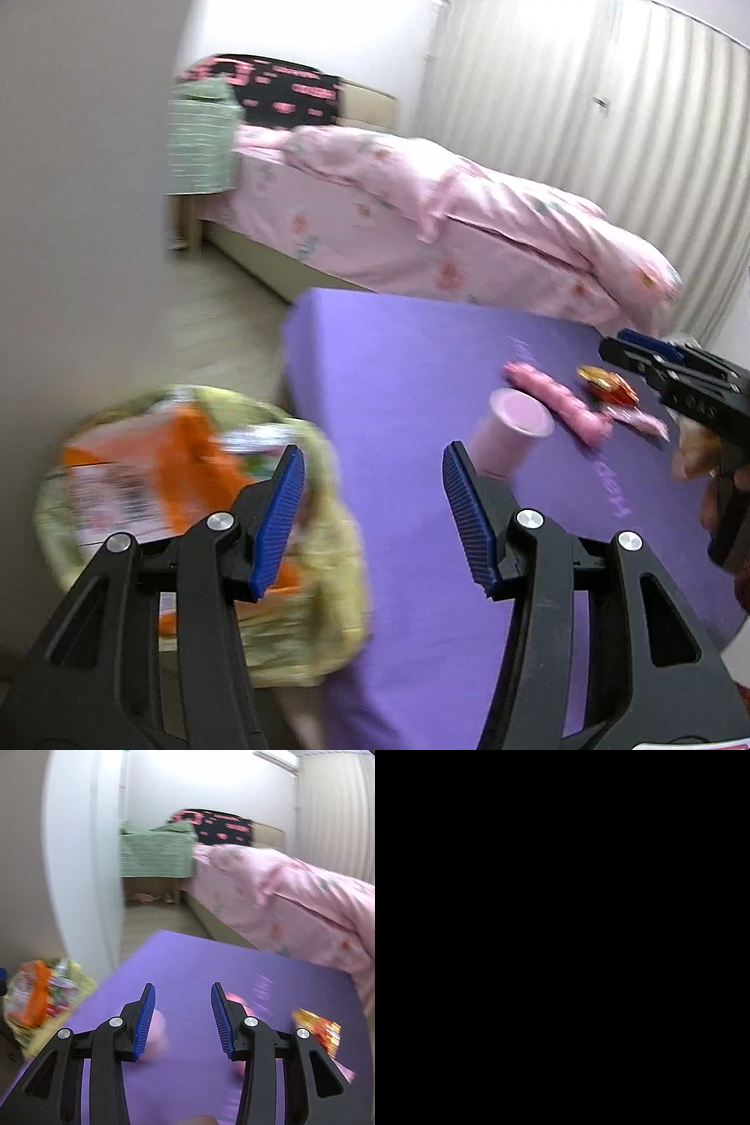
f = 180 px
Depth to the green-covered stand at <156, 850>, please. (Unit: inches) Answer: 60.6 inches
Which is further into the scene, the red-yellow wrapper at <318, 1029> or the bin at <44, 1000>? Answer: The bin
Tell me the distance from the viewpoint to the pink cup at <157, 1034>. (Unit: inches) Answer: 6.5 inches
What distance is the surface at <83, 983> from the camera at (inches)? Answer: 11.5 inches
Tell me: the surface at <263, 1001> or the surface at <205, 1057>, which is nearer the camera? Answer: The surface at <205, 1057>
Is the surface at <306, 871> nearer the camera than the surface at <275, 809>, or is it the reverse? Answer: The surface at <306, 871>
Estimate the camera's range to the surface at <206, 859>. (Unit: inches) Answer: 54.6 inches
